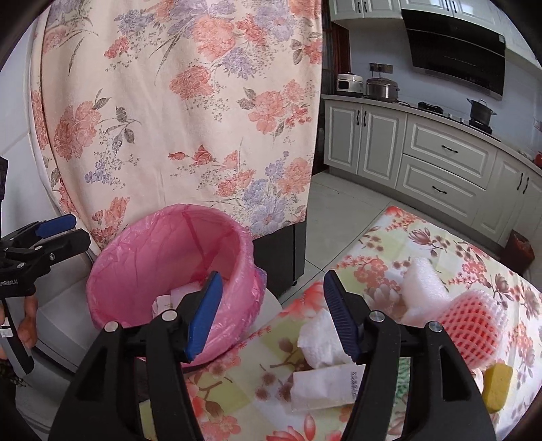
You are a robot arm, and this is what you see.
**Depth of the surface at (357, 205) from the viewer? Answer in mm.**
1522

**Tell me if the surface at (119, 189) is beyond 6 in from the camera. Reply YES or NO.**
YES

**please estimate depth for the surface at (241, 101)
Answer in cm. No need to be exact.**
40

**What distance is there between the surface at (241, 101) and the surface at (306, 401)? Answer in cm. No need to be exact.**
51

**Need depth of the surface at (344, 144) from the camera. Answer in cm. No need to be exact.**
168

